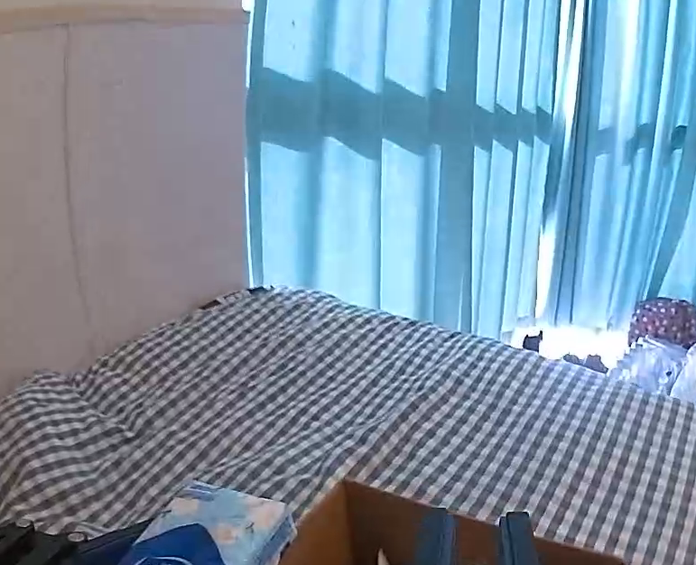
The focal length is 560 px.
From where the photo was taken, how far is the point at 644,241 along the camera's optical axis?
214.0 cm

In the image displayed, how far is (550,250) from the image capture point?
7.640 ft

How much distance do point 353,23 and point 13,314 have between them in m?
0.91

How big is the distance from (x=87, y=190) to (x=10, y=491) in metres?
0.42

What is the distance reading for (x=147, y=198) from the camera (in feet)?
2.72

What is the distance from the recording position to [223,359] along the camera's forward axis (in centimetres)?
76.8

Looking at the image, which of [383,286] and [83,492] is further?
[383,286]

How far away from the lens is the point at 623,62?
199.4 centimetres

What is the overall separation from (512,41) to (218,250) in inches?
49.96

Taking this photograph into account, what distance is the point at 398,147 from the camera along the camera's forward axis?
1.38 m

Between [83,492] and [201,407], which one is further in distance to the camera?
[201,407]

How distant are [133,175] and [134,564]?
721 mm

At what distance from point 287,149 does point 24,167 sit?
0.59 m

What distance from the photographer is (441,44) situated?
4.612 ft

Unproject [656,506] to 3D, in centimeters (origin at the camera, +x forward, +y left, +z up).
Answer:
(44.0, -29.1, -21.0)

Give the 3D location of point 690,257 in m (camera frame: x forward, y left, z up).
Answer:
(2.045, -1.426, 0.154)

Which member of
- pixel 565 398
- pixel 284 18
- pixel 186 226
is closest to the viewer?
pixel 565 398

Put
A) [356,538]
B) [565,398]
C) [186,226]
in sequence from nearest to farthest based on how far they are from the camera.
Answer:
1. [356,538]
2. [565,398]
3. [186,226]

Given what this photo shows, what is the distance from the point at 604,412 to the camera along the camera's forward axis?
57.1 centimetres

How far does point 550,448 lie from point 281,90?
860 millimetres

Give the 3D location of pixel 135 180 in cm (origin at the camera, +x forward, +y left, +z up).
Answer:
(80.7, 33.0, 16.3)

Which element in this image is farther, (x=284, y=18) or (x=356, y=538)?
(x=284, y=18)

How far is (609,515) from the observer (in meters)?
0.44
